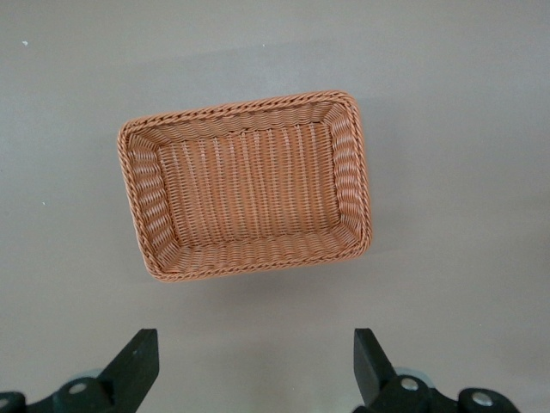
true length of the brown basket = 34.1 cm
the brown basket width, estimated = 23.9 cm
